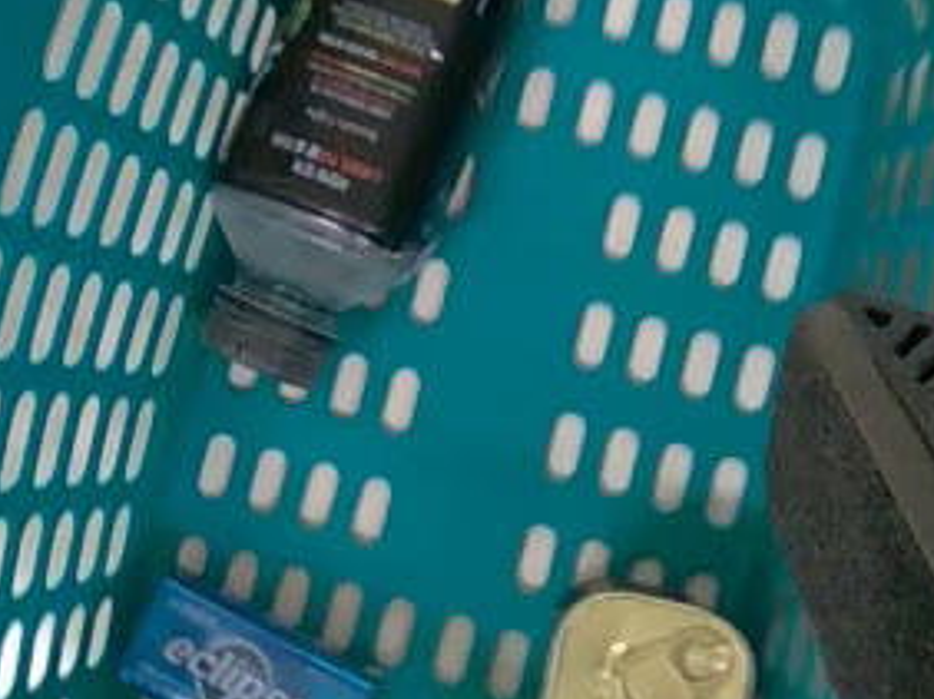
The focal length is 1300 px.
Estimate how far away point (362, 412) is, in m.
0.432
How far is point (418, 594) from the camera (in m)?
0.422
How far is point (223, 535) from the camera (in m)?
0.432
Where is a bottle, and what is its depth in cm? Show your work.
Location: (329, 180)
Edge pixels: (267, 73), (448, 154)
Apparent span = sqrt((448 - 267)**2 + (154 - 73)**2) = 198 px
True span ~ 5.9 cm
Depth = focal length * true span / apparent span = 1300 * 5.9 / 198 = 38.7 cm
